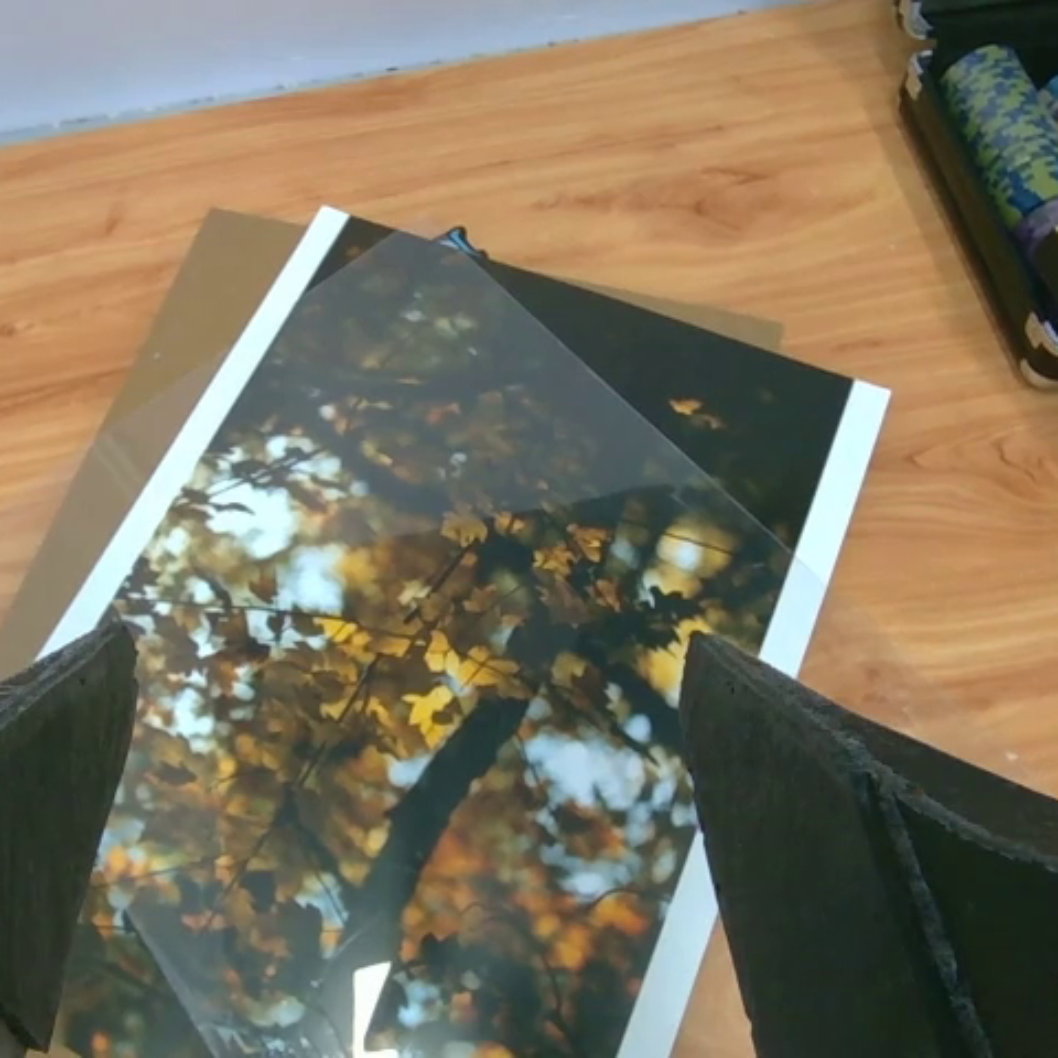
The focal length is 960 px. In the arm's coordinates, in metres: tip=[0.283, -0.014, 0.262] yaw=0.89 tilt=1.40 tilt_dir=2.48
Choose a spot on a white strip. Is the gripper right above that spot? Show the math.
White strip: at (170, 479)
Where the gripper would land: (474, 899)
Gap right in the picture ≈ -0.135 m
Gap up in the picture ≈ 0.186 m
Picture right, in the arm's axes = (cos(yaw), sin(yaw)) = (cos(0.89), sin(0.89)) = (0.629, 0.777)
Picture up, in the arm's axes = (-sin(yaw), cos(yaw)) = (-0.777, 0.629)
Move = gap right × picture right + gap up × picture up = -0.135 × (0.629, 0.777) + 0.186 × (-0.777, 0.629) = (-0.229, 0.012) m
Goal = tip + move = (0.283, -0.014) + (-0.229, 0.012) = (0.054, -0.002) m
Length of the move = √((-0.229)² + 0.012²) = 0.229 m
Lined up (within 0.02 m)? 0.229 ≥ 0.02, so no
